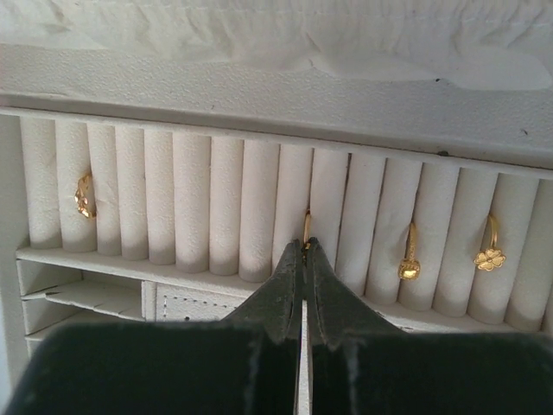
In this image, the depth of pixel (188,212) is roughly 15 cm.
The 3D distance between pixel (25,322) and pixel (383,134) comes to 18 cm.
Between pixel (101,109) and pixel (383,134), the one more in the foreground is pixel (383,134).
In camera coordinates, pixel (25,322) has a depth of 18 cm.
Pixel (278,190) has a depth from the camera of 14 cm.
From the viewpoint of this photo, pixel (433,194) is 13 cm away.
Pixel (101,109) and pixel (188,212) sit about 5 cm from each other.
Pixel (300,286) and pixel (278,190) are 5 cm apart.
